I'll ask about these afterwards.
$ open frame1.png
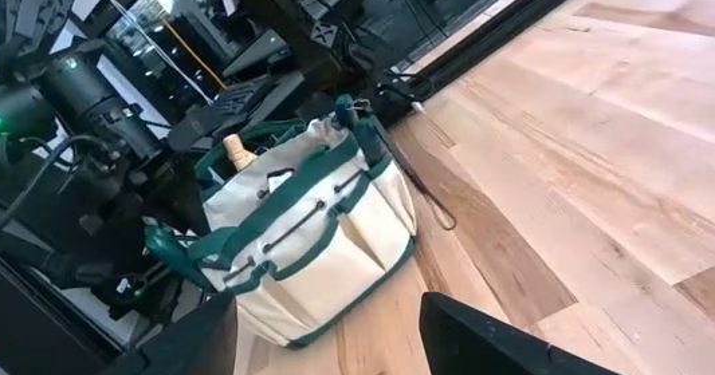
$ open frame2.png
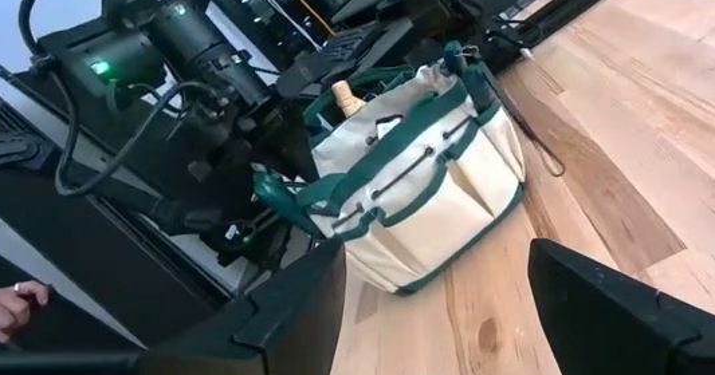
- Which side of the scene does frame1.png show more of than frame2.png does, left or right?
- right
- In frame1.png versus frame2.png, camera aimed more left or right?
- right
